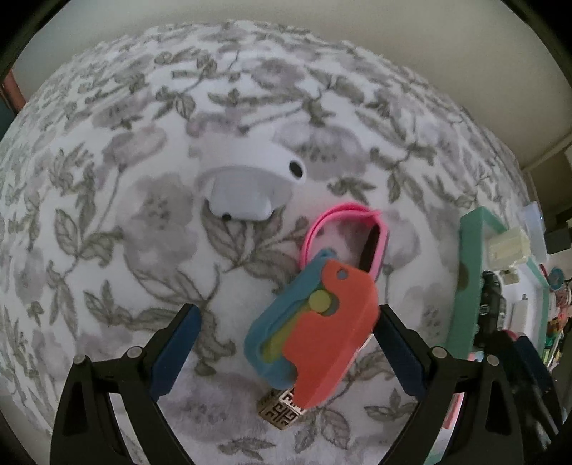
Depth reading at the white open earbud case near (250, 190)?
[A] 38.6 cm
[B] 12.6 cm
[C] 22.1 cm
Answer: [B]
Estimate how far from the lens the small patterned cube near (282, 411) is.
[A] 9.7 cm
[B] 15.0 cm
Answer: [A]
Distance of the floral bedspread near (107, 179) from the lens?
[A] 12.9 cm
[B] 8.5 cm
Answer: [A]
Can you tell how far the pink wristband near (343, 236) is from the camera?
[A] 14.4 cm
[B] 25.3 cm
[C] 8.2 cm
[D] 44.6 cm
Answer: [A]
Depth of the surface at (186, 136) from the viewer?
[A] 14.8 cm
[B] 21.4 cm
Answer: [A]
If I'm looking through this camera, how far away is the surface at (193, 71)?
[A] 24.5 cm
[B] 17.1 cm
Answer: [B]
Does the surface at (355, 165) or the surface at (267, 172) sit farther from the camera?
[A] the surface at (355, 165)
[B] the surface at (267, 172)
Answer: [A]
